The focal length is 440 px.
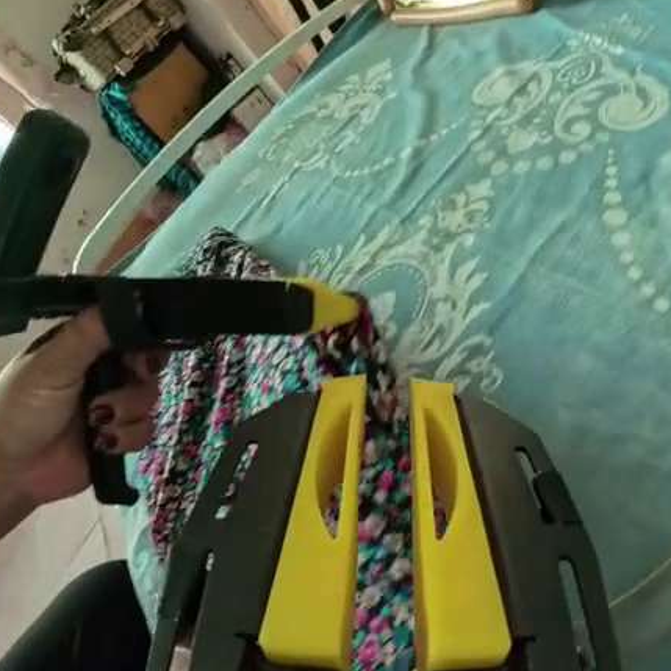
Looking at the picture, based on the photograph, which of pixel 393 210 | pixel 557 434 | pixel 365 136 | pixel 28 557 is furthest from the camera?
pixel 28 557

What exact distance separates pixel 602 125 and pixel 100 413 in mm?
456

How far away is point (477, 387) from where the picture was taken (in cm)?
27.9

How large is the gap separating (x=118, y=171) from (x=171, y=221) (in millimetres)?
2268

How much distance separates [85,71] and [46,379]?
2275 millimetres

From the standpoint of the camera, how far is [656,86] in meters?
0.331

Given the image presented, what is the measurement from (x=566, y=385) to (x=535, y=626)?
221 mm

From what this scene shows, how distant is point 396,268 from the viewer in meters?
0.389

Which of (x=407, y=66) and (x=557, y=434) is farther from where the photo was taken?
(x=407, y=66)

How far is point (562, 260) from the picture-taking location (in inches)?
11.59

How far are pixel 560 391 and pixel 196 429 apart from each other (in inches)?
12.85

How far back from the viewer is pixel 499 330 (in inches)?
11.57

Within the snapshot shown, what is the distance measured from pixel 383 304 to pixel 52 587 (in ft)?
6.663

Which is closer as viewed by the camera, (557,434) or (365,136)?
(557,434)

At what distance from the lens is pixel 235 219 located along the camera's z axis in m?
0.646

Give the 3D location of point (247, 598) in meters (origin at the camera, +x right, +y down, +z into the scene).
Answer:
(-0.015, 0.041, 0.062)

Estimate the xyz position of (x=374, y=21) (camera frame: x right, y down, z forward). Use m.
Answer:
(0.067, -0.682, 0.829)

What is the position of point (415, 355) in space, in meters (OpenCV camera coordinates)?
(0.059, 0.014, 0.323)

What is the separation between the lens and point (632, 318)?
24.0 cm

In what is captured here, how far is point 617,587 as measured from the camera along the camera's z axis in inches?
6.58

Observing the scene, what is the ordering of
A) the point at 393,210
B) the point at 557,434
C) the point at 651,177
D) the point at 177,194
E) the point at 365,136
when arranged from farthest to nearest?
the point at 177,194, the point at 365,136, the point at 393,210, the point at 651,177, the point at 557,434

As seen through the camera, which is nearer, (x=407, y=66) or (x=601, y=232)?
(x=601, y=232)

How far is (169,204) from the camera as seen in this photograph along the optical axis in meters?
2.589
